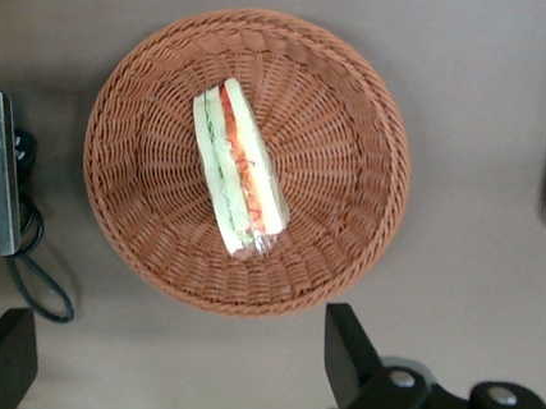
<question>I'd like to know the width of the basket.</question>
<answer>11.4 inches</answer>
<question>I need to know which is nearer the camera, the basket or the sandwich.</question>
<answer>the sandwich</answer>
